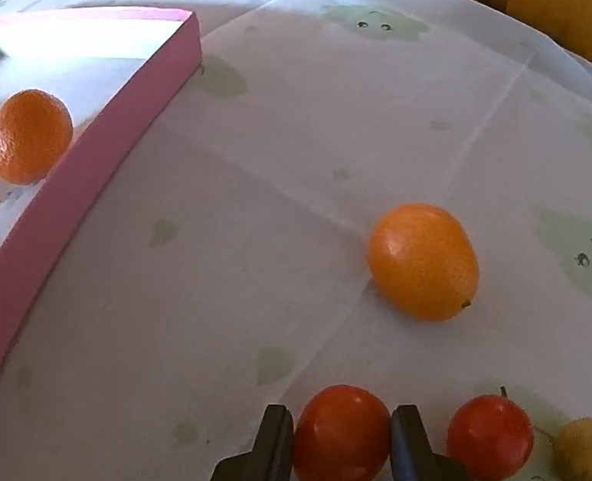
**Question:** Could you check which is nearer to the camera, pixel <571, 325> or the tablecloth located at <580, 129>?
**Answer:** Pixel <571, 325>.

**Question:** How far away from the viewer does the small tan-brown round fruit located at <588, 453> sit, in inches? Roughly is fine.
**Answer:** 4 in.

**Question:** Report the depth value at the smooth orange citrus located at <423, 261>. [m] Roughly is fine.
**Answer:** 0.14 m.

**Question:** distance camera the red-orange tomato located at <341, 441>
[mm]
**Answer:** 109 mm.

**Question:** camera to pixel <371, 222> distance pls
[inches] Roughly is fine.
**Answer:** 7 in.

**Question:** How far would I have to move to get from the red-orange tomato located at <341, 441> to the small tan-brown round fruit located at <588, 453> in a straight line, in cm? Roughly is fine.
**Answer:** 8 cm.

